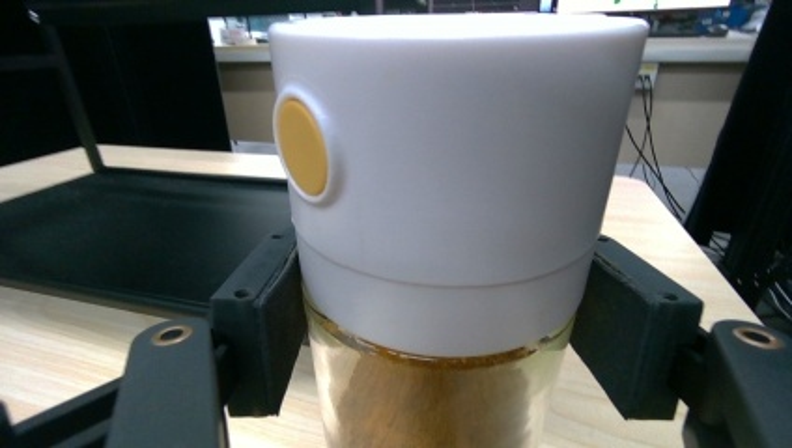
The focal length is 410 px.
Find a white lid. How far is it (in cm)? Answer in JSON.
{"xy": [458, 157], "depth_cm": 5.2}
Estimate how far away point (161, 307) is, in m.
0.24
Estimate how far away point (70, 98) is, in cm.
42.2
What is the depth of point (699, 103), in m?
1.27
